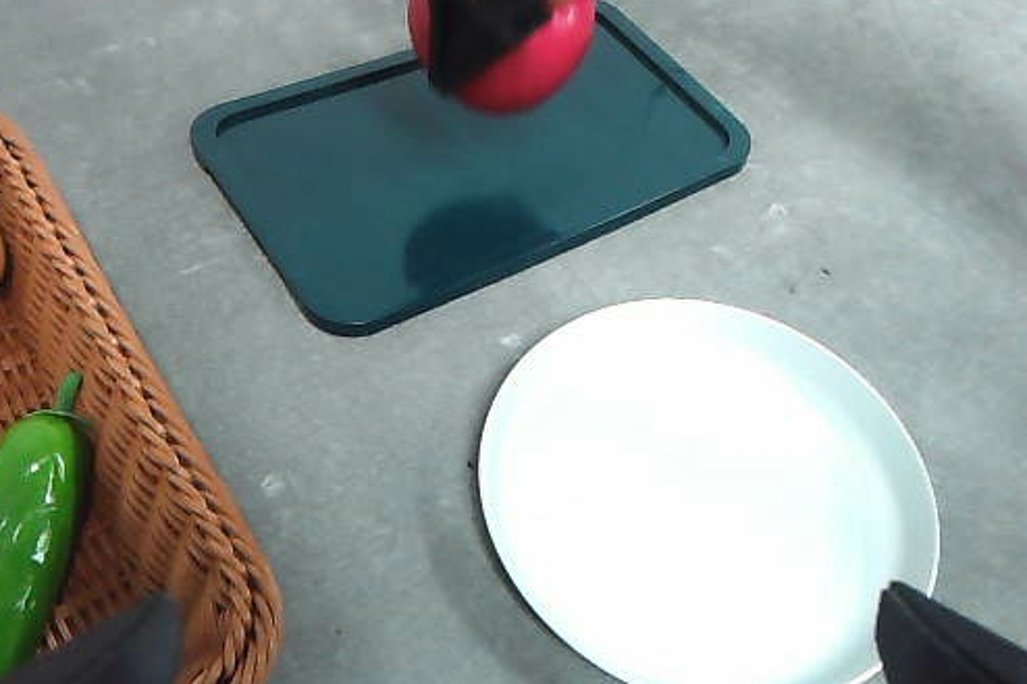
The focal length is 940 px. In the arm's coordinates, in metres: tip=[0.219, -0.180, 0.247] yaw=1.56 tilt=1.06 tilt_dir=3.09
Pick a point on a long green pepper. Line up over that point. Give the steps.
Long green pepper: pixel (9, 535)
Going straight down, the gripper lands: below the picture
Offset right in the picture ≈ -0.160 m
Offset up in the picture ≈ 0.106 m
Picture right, in the arm's axes = (cos(yaw), sin(yaw)) = (cos(1.56), sin(1.56)) = (0.011, 1.000)
Picture up, in the arm's axes = (-sin(yaw), cos(yaw)) = (-1.000, 0.011)
Move = offset right × picture right + offset up × picture up = -0.160 × (0.011, 1.000) + 0.106 × (-1.000, 0.011) = (-0.108, -0.159) m
Target = tip + move = (0.219, -0.180) + (-0.108, -0.159) = (0.111, -0.339) m
Length of the move = √((-0.108)² + (-0.159)²) = 0.192 m
Already lined up (within 0.02 m)? 0.192 ≥ 0.02, so no
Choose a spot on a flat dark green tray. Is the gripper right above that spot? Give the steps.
Flat dark green tray: pixel (479, 200)
Going straight down, the gripper lands: below the picture
Offset right in the picture ≈ -0.013 m
Offset up in the picture ≈ 0.323 m
Picture right, in the arm's axes = (cos(yaw), sin(yaw)) = (cos(1.56), sin(1.56)) = (0.011, 1.000)
Picture up, in the arm's axes = (-sin(yaw), cos(yaw)) = (-1.000, 0.011)
Move = offset right × picture right + offset up × picture up = -0.013 × (0.011, 1.000) + 0.323 × (-1.000, 0.011) = (-0.323, -0.009) m
Target = tip + move = (0.219, -0.180) + (-0.323, -0.009) = (-0.104, -0.189) m
Length of the move = √((-0.323)² + (-0.009)²) = 0.323 m
Lined up (within 0.02 m)? 0.323 ≥ 0.02, so no
